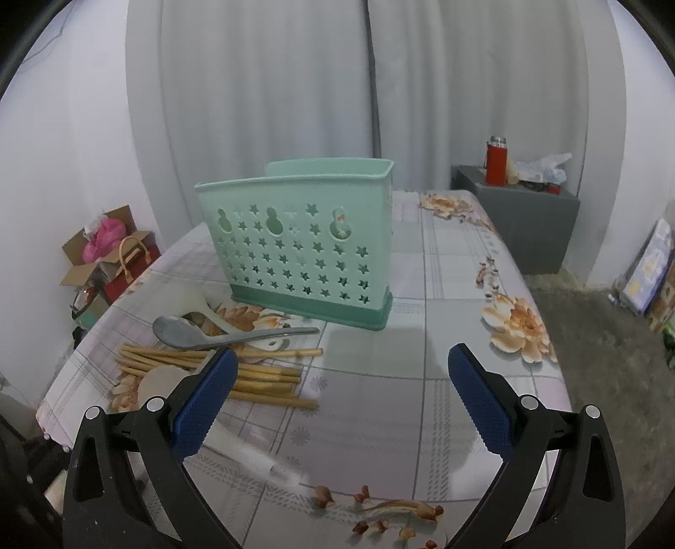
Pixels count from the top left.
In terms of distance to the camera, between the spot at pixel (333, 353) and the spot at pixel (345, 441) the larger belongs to the spot at pixel (333, 353).
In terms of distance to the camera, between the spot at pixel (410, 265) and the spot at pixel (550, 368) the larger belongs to the spot at pixel (410, 265).
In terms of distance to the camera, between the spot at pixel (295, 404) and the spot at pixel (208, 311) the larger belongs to the spot at pixel (208, 311).
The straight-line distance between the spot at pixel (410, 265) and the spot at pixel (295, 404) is 19.8cm.
